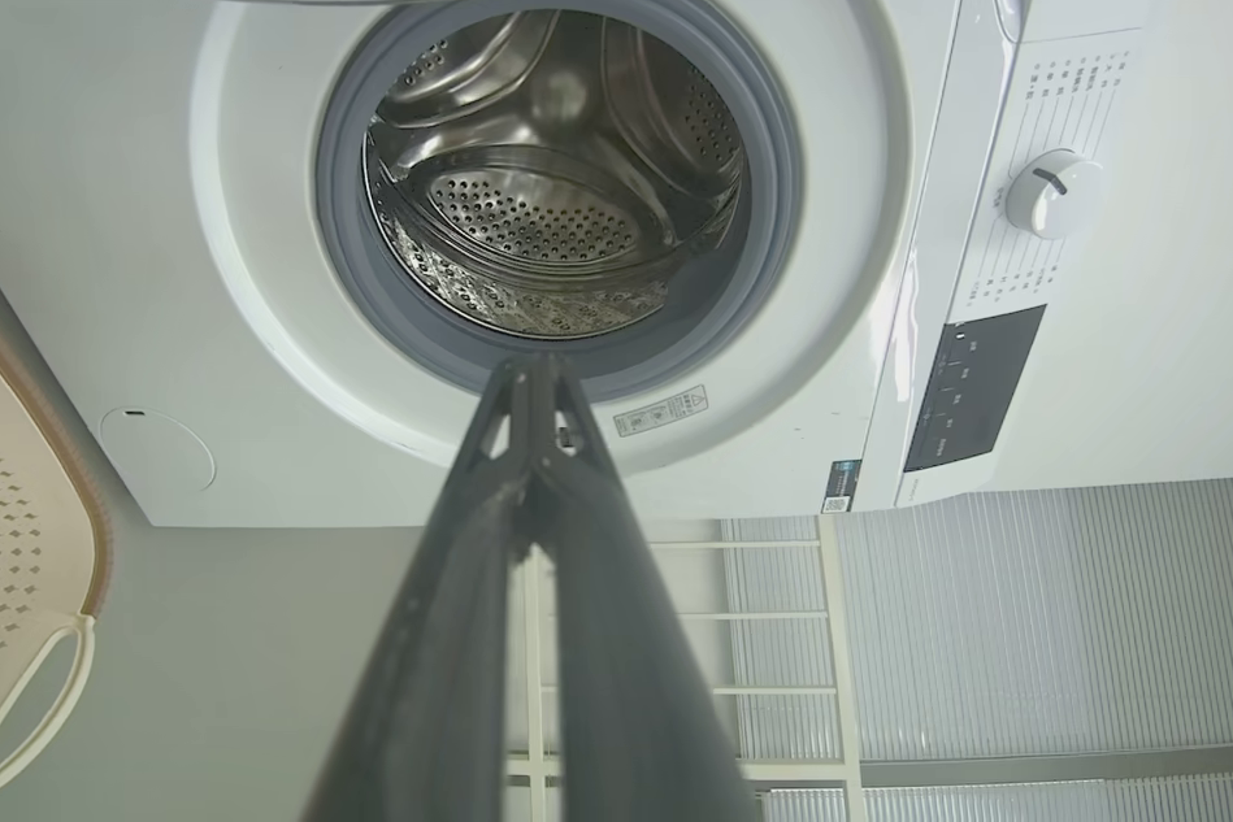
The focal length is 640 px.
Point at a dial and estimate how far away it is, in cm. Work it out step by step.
Pixel: (1053, 203)
Opposite edges: (1038, 235), (1076, 154)
Size in the image = √((1076 − 1038)² + (235 − 154)²) = 89 px
Real size ≈ 5.5 cm
Distance = focal length × real size ÷ size in the image = 640 × 5.5 ÷ 89 = 39.6 cm
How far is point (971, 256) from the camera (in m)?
0.445
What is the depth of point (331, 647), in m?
1.081
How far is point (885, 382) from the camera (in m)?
0.502
